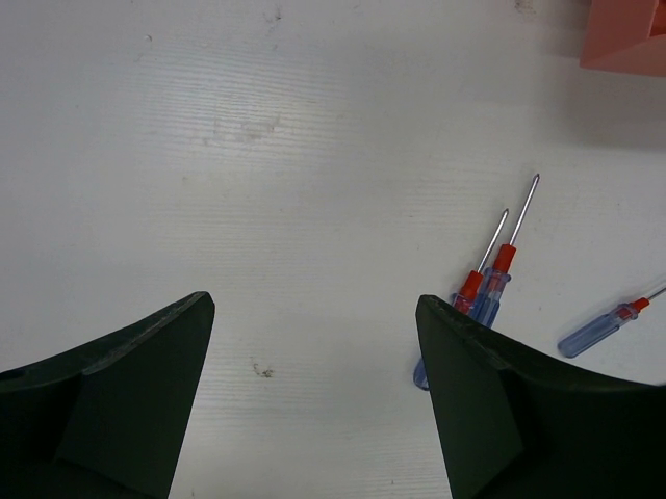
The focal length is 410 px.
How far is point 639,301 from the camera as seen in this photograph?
1.106 ft

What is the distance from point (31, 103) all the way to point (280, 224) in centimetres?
20.0

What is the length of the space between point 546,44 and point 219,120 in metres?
0.266

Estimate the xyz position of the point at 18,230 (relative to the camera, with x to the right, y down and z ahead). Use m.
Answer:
(-0.231, -0.019, 0.299)

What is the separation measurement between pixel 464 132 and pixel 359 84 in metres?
0.091

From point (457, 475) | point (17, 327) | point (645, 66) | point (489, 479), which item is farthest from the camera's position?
point (17, 327)

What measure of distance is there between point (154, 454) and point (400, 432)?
27.7 cm

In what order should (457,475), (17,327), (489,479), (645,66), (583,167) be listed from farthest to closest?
(583,167) → (17,327) → (645,66) → (457,475) → (489,479)

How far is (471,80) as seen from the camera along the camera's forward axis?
1.043 feet

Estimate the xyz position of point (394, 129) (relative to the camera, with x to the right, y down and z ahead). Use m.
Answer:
(0.051, -0.099, 0.316)

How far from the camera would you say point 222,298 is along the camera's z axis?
0.316m

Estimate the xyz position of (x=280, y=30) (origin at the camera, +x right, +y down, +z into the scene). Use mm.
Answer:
(-36, -169, 303)

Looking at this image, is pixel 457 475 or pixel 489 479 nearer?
pixel 489 479

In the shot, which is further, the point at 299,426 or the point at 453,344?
the point at 299,426

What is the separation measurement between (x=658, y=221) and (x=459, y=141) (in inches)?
7.40

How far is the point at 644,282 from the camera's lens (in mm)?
345

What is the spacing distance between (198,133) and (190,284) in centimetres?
11.5

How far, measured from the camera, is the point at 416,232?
1.065 ft

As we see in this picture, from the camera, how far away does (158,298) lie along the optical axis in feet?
1.025

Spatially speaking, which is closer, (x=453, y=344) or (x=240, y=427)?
(x=453, y=344)

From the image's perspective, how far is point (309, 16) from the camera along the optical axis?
304 millimetres

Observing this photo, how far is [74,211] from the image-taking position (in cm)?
30.2

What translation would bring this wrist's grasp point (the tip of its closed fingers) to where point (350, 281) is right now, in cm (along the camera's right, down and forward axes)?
(2.2, 0.3, 17.4)

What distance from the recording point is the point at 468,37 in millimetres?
315

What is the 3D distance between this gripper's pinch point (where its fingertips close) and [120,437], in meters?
0.078

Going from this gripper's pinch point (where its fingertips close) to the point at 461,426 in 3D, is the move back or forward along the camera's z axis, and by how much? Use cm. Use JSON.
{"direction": "back", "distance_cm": 4.7}

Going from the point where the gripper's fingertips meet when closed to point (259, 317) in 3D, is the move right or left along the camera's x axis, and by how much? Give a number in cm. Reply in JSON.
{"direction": "left", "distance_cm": 4.9}
